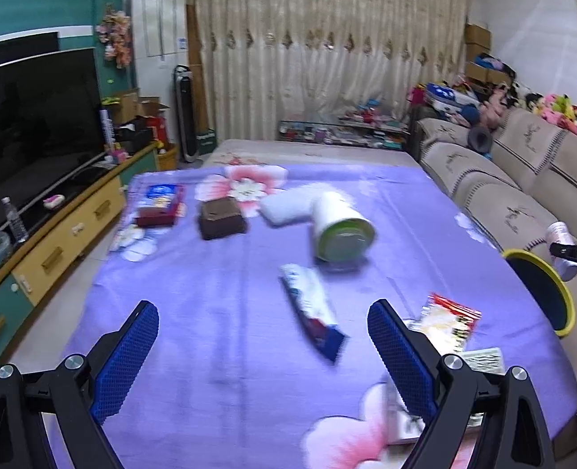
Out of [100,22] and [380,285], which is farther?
[100,22]

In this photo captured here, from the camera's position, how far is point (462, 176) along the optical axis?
143.5 centimetres

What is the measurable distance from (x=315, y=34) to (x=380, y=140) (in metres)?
1.244

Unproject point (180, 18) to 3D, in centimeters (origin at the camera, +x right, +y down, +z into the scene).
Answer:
(-91.1, -196.4, 176.6)

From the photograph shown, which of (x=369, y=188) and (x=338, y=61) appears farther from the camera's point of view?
(x=338, y=61)

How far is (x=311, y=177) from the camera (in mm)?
503

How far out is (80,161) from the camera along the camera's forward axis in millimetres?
1389

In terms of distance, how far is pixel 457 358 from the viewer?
0.069 metres

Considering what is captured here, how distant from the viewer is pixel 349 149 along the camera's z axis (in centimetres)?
229.6

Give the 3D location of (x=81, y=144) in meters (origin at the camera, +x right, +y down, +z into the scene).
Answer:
(-1.365, -0.611, 1.380)

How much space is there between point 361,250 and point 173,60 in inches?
99.53

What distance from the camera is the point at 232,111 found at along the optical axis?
8.626 ft

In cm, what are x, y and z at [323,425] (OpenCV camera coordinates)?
(3.2, 15.1, 17.8)

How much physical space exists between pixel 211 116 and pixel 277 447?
9.770 ft

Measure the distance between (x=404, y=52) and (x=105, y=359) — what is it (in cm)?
307.3

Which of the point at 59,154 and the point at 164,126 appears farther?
the point at 164,126

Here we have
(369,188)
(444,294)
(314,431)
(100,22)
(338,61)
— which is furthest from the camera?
(338,61)

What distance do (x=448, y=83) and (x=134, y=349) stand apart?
3.192 metres

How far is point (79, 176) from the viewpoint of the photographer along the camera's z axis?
4.420 ft

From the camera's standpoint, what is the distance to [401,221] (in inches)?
16.41

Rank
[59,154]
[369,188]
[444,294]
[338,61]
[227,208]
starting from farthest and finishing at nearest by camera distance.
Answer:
[338,61]
[59,154]
[369,188]
[227,208]
[444,294]

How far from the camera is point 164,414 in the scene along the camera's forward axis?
0.172 m

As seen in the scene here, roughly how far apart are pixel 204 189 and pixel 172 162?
1982 millimetres
